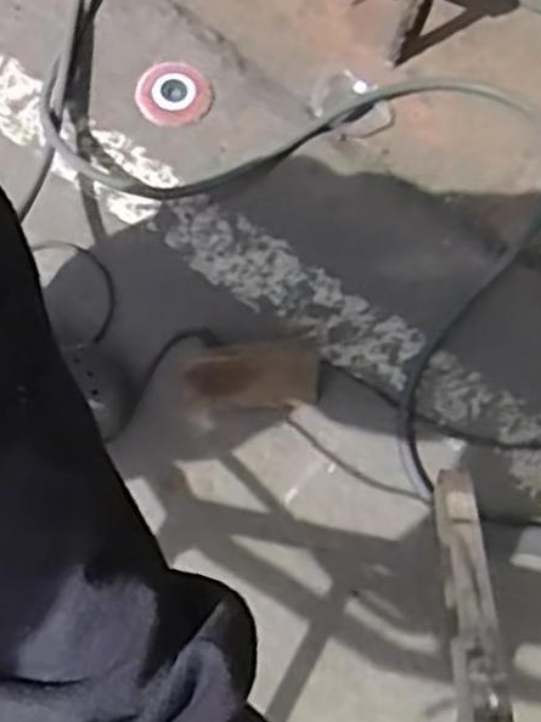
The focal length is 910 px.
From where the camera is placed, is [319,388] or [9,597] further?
[319,388]

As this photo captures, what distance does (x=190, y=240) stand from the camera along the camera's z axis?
1.12m

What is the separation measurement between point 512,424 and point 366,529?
0.21 m

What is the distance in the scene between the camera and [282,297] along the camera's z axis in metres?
1.11

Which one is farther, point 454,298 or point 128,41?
point 128,41

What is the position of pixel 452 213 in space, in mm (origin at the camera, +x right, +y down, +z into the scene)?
(229, -185, 1150)

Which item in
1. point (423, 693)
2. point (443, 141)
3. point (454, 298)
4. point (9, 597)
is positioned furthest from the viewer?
point (443, 141)

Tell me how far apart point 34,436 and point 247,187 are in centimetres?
91.7

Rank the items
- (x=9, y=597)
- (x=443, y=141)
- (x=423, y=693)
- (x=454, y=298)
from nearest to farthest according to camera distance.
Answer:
(x=9, y=597) < (x=423, y=693) < (x=454, y=298) < (x=443, y=141)

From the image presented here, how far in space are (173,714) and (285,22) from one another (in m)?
1.17

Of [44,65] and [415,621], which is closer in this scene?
[415,621]

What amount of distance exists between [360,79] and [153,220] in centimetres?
35.2

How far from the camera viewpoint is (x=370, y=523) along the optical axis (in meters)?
1.03

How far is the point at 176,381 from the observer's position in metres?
1.02

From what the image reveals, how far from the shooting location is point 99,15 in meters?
1.22

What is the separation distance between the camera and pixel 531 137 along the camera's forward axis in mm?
1178

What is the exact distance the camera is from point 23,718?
240 millimetres

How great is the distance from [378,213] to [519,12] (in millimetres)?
344

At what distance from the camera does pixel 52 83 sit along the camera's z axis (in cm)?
118.3

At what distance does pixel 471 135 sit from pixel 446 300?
0.25m

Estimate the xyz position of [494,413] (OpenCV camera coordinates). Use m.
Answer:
(0.256, 0.061, 1.047)

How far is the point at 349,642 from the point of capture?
3.261ft

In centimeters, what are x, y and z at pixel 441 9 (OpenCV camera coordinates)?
(23.3, -47.9, 125.2)
